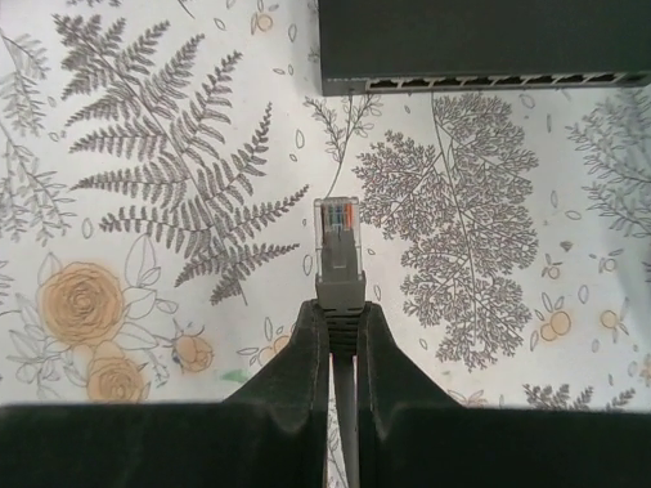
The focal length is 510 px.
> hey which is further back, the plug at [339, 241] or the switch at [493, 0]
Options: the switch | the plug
the switch
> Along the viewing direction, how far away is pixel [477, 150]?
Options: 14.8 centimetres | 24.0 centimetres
24.0 centimetres
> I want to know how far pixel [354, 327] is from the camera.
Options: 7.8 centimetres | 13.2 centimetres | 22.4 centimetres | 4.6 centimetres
13.2 centimetres
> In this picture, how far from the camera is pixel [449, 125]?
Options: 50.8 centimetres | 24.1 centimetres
24.1 centimetres
